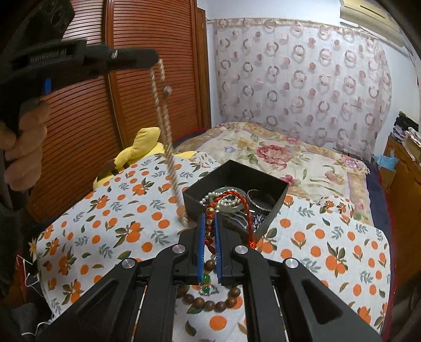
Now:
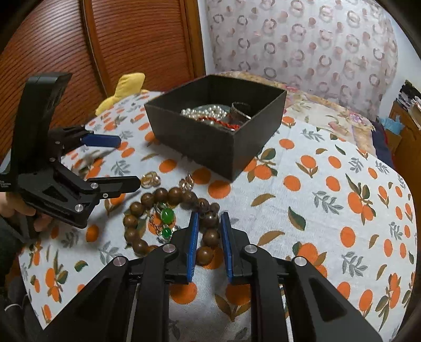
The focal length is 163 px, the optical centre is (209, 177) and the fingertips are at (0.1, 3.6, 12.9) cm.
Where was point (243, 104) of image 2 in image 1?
[255, 190]
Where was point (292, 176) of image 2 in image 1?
[287, 249]
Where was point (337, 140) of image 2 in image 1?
[325, 212]
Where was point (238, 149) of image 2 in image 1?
[254, 237]
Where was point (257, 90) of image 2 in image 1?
[267, 181]
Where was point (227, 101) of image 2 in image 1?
[242, 185]
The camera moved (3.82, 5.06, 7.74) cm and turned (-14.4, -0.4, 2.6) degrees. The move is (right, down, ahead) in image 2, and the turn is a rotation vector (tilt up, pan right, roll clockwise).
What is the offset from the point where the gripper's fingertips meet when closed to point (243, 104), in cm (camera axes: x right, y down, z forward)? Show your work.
Match in image 1: (255, 190)
Lens distortion: too large to triangulate
Depth by eye: about 21.2 cm
Right of the camera: about 4.9 cm
Down from the camera: about -10.5 cm
From the fingertips = (right, down, depth) - fingertips = (4.9, -10.5, 21.2) - (0.1, 3.6, 12.9) = (4.8, -14.1, 8.3) cm
Between the fingers? no
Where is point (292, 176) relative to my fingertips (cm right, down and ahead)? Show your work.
Match in image 1: (287, 249)
Lens distortion: too large to triangulate
Depth by eye: about 15.3 cm
Right of the camera: about 8.6 cm
Down from the camera: about -0.1 cm
From the fingertips = (right, down, depth) - fingertips = (8.6, -0.1, 15.3) - (0.1, 3.6, 12.9) = (8.5, -3.7, 2.4) cm
Between the fingers? no
